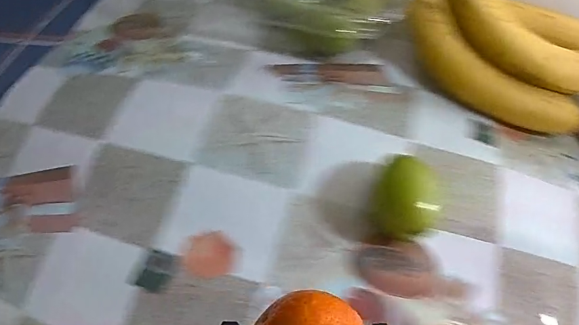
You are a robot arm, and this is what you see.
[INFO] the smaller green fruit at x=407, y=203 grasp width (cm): 4
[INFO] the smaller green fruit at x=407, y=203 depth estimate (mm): 217
